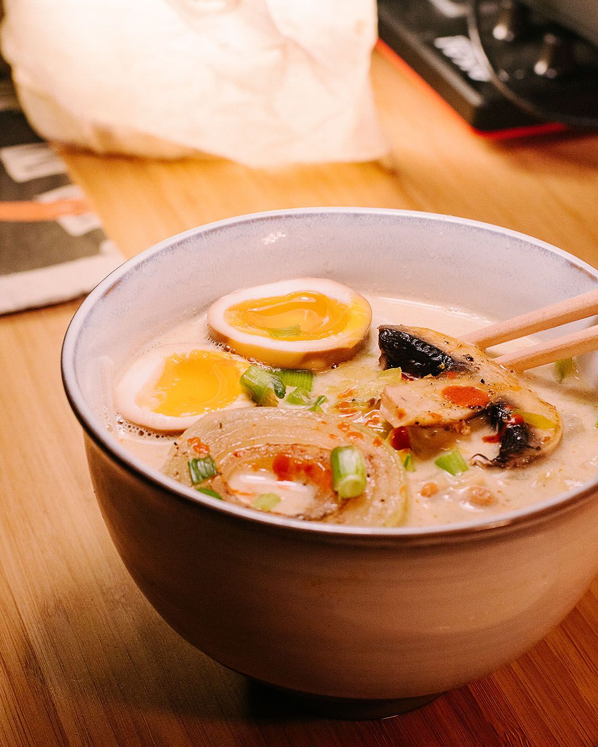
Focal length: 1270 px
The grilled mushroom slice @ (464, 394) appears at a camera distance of 419 mm.
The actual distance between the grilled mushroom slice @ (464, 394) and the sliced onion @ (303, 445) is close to 69 mm.
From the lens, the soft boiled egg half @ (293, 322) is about 467 mm away.
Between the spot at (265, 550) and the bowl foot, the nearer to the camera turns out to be the spot at (265, 550).
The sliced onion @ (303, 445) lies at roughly 377 mm from the camera.
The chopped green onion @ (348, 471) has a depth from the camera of 357 mm.
